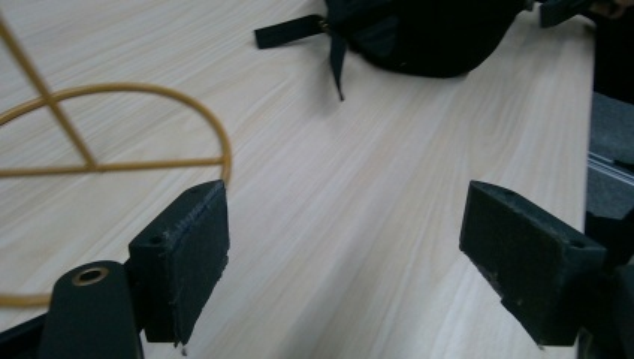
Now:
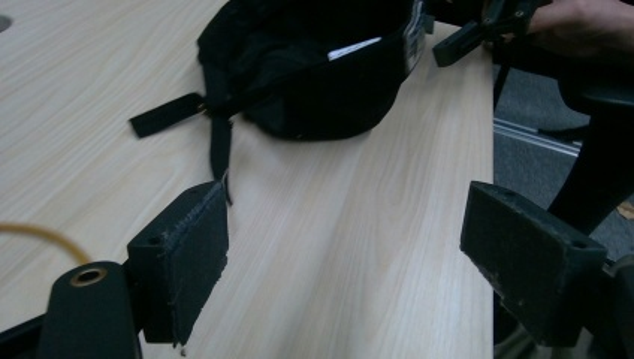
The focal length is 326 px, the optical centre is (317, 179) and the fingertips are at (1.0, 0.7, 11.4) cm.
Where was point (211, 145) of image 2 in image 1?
[330, 53]
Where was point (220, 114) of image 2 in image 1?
[339, 31]
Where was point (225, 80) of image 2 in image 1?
[345, 4]
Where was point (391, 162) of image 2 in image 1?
[485, 102]
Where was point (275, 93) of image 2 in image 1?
[393, 13]
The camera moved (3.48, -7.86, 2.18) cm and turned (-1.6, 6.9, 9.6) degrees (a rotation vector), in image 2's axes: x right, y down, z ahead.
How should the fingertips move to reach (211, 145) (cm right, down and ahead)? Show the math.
In image 1: (330, 53)
Lens distortion: small
Corrected for the turn = (330, 53) rotated by (1.6, -6.9, -9.6) degrees = (268, 45)
Parallax in y = 45 - 145 = -100 px
Pixels from centre = 45 - 179 = -134 px
Depth = (focal length × move down - pixels from centre × move ahead) / parallax = (326 × (-7.86) - (-134) × 2.18) / (-100) = (-2562.36 - (-292.12)) / (-100) = -2270.24 / (-100) = 22.7 cm
Right of the camera = (x - centre x) × depth / focal length = (211 - 317) × 22.7 / 326 = -7.4 cm
Down from the camera = (y - centre y) × depth / focal length = (145 - 179) × 22.7 / 326 = -2.4 cm
From the fingertips = (right, down, depth) - fingertips = (-7.4, -2.4, 22.7) - (1.0, 0.7, 11.4) = (-8.4, -3.1, 11.3) cm
Would the fingertips close on that exact spot? no
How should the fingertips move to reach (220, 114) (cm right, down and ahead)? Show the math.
In image 1: (339, 31)
Lens distortion: small
Corrected for the turn = (339, 31) rotated by (1.6, -6.9, -9.6) degrees = (274, 21)
Parallax in y = 21 - 114 = -93 px
Pixels from centre = 21 - 179 = -158 px
Depth = (focal length × move down - pixels from centre × move ahead) / parallax = (326 × (-7.86) - (-158) × 2.18) / (-93) = (-2562.36 - (-344.44)) / (-93) = -2217.92 / (-93) = 23.8 cm
Right of the camera = (x - centre x) × depth / focal length = (220 - 317) × 23.8 / 326 = -7.1 cm
Down from the camera = (y - centre y) × depth / focal length = (114 - 179) × 23.8 / 326 = -4.7 cm
From the fingertips = (right, down, depth) - fingertips = (-7.1, -4.7, 23.8) - (1.0, 0.7, 11.4) = (-8.1, -5.4, 12.4) cm
Would the fingertips close on that exact spot? no
